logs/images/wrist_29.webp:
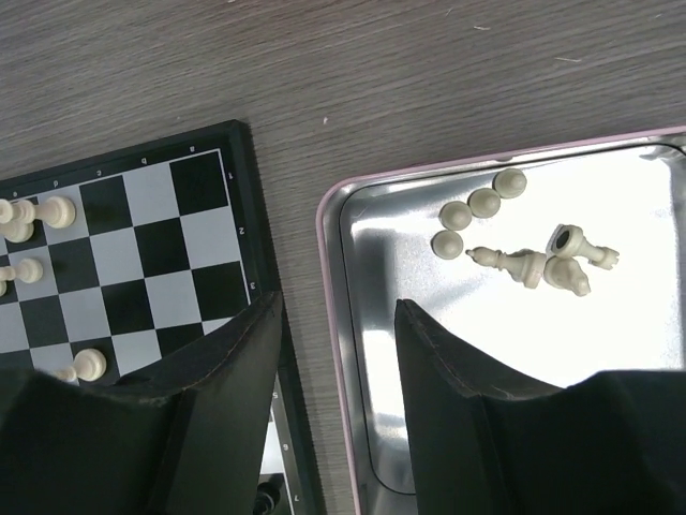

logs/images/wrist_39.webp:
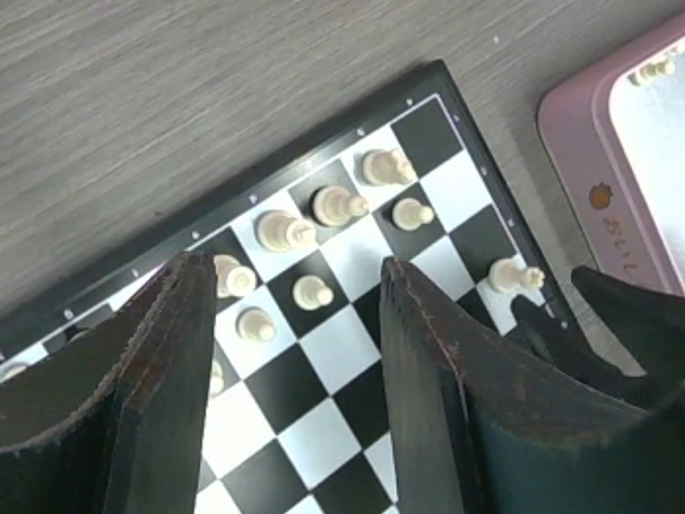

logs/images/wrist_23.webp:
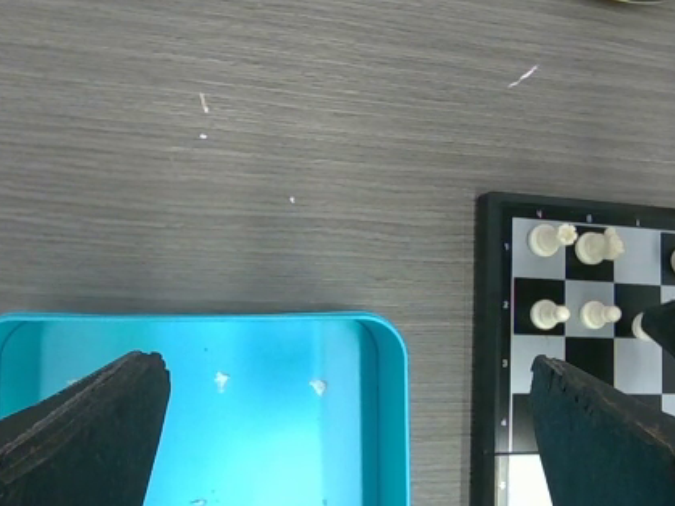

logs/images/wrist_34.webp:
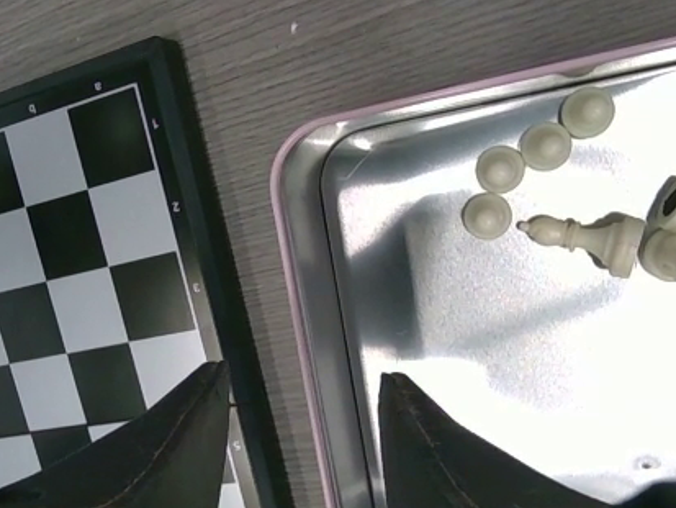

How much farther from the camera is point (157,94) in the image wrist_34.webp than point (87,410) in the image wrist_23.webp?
13.4 centimetres
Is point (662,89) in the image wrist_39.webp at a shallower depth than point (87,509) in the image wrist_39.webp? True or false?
false
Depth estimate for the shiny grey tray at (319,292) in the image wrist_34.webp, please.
about 22.7 centimetres
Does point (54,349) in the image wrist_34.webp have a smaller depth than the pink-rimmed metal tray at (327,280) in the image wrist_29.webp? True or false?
false
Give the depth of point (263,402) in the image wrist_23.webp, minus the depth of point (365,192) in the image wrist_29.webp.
8.8 centimetres
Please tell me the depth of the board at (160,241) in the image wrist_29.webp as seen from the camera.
about 24.7 centimetres
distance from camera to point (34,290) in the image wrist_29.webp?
about 26.7 centimetres
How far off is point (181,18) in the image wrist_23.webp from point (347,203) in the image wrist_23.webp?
about 12.9 centimetres
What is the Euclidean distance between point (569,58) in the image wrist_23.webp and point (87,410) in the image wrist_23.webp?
about 36.4 centimetres
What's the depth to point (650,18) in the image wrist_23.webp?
about 40.2 centimetres
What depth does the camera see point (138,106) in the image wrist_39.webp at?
about 34.5 centimetres
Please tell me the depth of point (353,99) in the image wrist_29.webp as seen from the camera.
about 23.6 centimetres
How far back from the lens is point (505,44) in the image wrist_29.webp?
about 21.8 centimetres
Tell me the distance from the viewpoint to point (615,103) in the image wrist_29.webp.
about 21.1 centimetres
